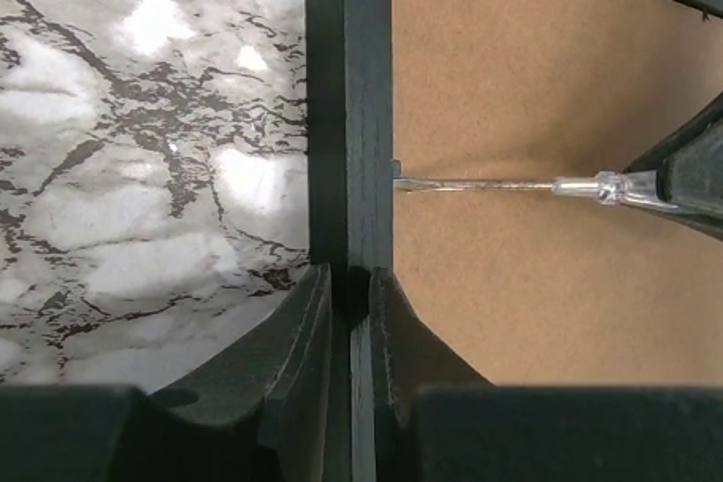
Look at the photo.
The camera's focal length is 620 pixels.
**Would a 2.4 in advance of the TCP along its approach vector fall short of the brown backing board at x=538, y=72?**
yes

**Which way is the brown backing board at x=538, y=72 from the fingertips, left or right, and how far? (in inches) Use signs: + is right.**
2.3

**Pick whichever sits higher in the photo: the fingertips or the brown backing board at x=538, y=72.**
the brown backing board at x=538, y=72

